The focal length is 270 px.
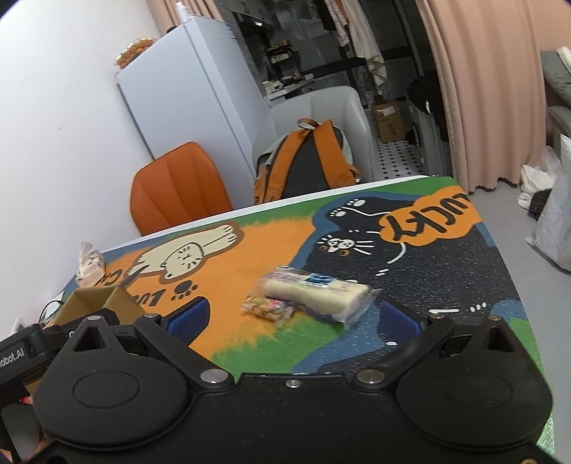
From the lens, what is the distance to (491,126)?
1.143m

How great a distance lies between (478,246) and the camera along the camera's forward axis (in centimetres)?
26.1

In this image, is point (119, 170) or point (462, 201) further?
point (119, 170)

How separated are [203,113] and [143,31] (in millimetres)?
939

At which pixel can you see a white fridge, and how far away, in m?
[193, 93], 1.006 m

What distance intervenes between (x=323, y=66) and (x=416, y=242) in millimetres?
3095

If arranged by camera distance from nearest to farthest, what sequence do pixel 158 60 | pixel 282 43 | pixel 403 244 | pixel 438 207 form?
pixel 403 244 < pixel 438 207 < pixel 158 60 < pixel 282 43

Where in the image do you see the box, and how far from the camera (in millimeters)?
[96, 300], 318 millimeters

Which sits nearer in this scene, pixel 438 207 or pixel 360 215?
pixel 438 207

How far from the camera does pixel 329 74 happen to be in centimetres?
270.7

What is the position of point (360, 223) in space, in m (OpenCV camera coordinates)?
(0.100, -0.017, 0.388)

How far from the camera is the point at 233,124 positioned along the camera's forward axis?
1.078m

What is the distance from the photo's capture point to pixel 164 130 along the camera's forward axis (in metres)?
1.123

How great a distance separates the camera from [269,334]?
27.9 centimetres

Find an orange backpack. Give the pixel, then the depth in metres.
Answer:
(307, 161), 0.773 metres

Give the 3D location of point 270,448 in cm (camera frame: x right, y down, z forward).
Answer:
(-0.4, 3.8, 3.6)

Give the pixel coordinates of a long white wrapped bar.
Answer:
(318, 294)

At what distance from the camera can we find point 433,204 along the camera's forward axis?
359mm

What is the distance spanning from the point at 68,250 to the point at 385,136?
2.768m

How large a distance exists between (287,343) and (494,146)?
1688 mm

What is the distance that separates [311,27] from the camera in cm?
251.0
